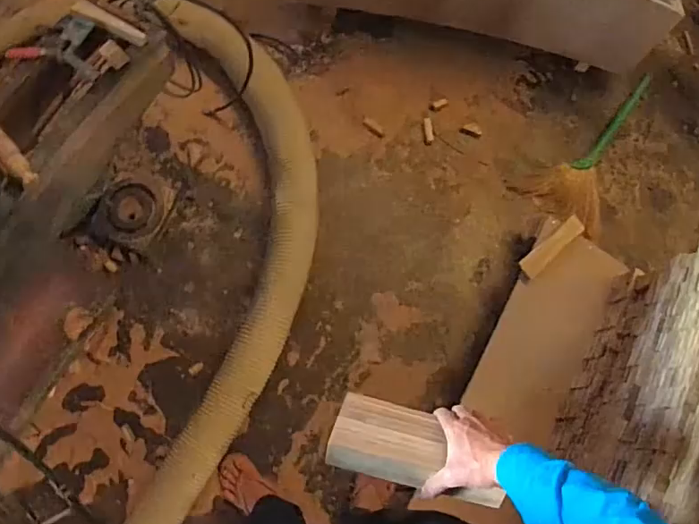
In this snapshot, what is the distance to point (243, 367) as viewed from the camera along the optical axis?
1.423 meters

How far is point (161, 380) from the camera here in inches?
56.40

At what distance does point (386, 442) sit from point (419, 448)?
0.045 m

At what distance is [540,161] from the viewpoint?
5.764 ft

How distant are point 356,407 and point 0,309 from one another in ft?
2.771

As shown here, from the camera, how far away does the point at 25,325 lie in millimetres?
1153

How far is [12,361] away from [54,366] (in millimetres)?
158

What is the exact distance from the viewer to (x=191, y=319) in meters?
1.470

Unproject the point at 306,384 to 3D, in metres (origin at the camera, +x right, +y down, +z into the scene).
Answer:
(-0.116, 0.333, 1.477)

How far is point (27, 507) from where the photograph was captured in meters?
0.782

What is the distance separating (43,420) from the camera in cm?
131.7

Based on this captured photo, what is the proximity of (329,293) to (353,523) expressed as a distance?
2.097 ft

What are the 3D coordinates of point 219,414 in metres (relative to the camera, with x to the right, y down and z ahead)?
(-0.340, 0.397, 1.380)

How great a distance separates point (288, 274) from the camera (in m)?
1.509

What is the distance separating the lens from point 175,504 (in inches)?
50.17

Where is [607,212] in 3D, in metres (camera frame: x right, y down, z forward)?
(0.882, -0.196, 1.749)
